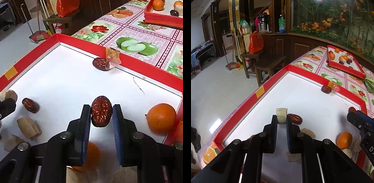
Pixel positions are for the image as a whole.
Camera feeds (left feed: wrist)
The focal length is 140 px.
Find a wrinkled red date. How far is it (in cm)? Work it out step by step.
Location: (101, 111)
Edge pixels: (101, 95), (101, 127)
Size in the image = 127 − 95 = 32 px
Real size ≈ 2.8 cm
Depth = focal length × real size ÷ size in the image = 140 × 2.8 ÷ 32 = 12.2 cm
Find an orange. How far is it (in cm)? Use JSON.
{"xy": [161, 118], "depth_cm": 12.4}
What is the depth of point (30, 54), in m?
0.241
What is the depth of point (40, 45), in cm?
25.1
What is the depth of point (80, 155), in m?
0.064
